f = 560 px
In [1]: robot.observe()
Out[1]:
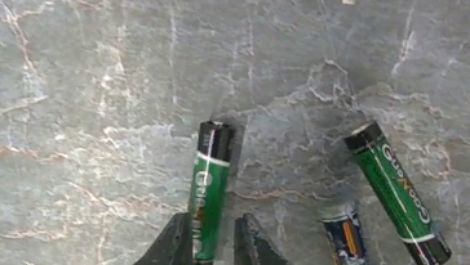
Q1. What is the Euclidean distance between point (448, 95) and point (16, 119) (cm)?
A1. 12.3 cm

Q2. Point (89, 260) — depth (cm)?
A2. 16.9 cm

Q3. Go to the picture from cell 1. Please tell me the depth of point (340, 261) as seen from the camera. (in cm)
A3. 15.0 cm

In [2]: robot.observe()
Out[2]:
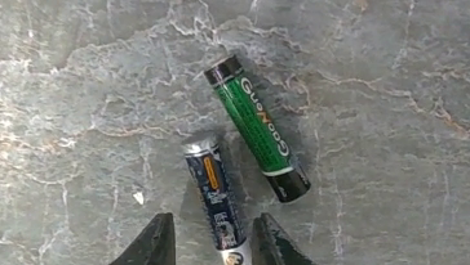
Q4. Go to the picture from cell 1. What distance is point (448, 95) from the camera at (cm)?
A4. 15.0 cm

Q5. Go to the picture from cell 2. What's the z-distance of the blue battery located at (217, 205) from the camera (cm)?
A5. 15.1 cm

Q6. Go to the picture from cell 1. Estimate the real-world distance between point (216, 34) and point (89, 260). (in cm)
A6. 7.9 cm

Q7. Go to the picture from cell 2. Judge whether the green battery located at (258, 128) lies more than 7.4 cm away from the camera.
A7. yes

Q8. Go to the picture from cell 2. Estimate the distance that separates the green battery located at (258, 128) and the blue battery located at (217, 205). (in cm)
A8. 2.4 cm

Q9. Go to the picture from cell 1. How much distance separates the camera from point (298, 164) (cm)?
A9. 15.7 cm

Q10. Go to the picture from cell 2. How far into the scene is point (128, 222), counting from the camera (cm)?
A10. 16.3 cm

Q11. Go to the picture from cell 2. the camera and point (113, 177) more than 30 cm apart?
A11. no

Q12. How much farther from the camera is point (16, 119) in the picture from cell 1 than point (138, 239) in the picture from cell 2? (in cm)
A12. 4.4 cm

